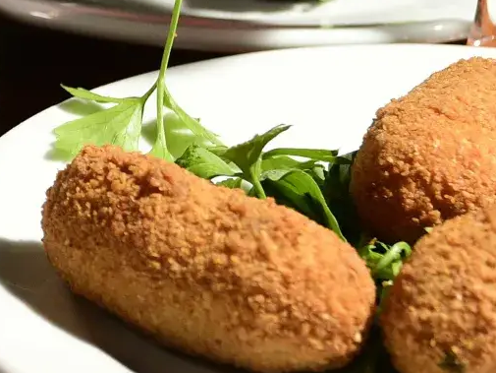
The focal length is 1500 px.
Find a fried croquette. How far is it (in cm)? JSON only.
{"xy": [205, 265], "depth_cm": 32.9}
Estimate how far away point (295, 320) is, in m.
0.32
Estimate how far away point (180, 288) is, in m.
0.33
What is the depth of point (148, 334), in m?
0.34
